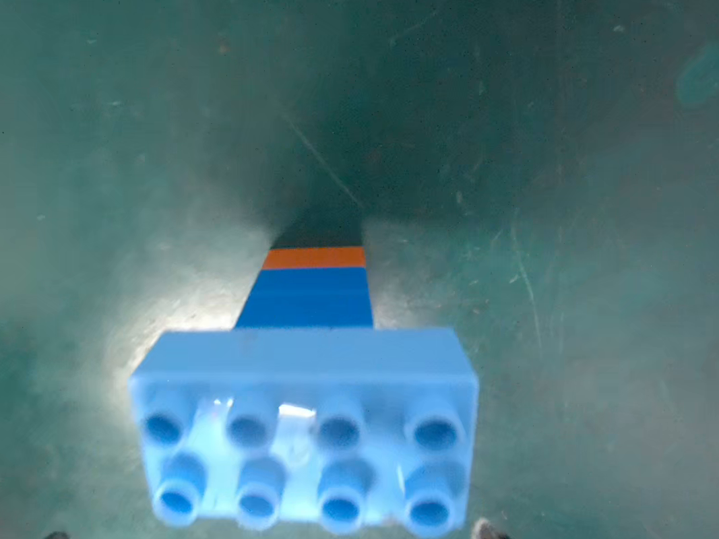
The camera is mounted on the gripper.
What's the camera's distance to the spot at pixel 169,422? 82 mm.
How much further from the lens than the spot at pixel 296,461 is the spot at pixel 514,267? 78 mm.
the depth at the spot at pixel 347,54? 141 mm.
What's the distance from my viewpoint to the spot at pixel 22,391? 165 mm.
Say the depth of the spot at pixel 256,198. 151 mm.
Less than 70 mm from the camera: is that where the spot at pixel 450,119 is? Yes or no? No.
